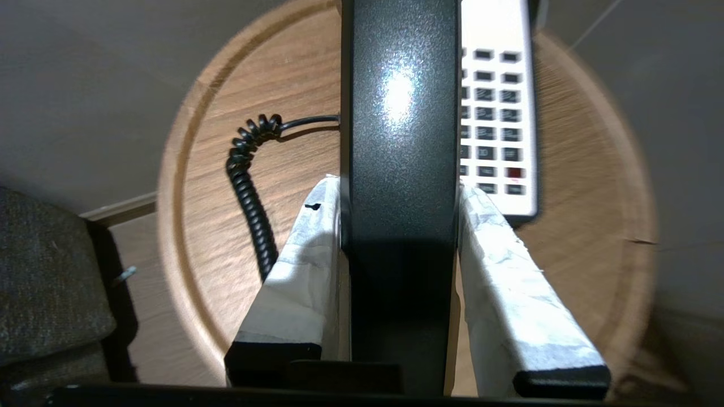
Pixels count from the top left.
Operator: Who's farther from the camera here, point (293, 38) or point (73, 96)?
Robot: point (73, 96)
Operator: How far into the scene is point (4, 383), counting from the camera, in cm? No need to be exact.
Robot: approx. 45 cm
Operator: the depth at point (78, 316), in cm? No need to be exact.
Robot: approx. 58 cm
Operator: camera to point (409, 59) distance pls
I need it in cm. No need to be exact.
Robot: approx. 12 cm
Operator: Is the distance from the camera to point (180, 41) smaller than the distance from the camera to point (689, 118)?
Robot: yep
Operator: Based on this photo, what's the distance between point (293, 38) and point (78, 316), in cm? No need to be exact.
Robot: approx. 58 cm
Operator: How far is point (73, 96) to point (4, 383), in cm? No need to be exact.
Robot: approx. 37 cm
